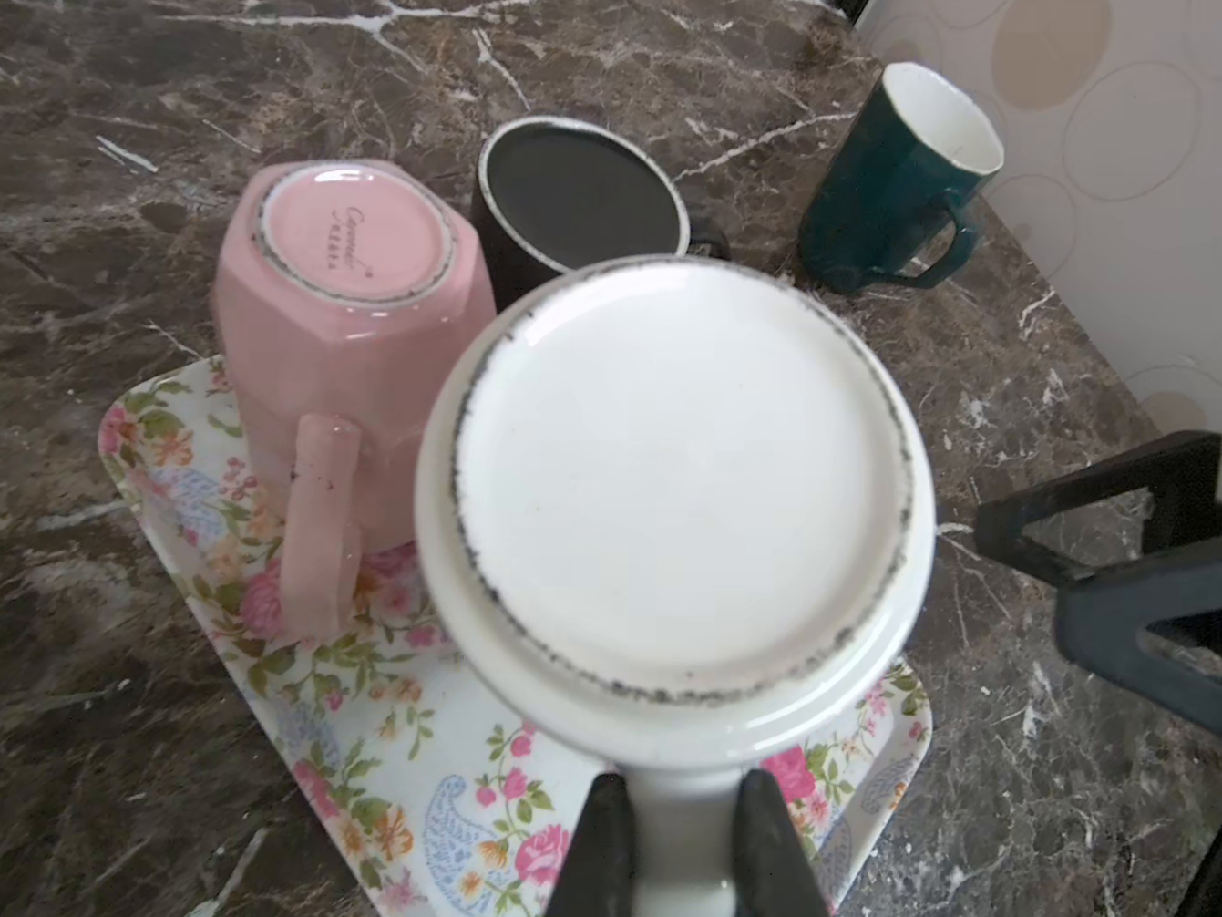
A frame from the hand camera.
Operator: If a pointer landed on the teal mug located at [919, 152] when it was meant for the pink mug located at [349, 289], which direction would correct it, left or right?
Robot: Left
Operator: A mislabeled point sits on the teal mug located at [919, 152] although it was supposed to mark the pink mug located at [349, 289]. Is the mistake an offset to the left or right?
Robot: Right
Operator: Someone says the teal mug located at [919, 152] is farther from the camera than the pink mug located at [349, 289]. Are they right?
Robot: Yes
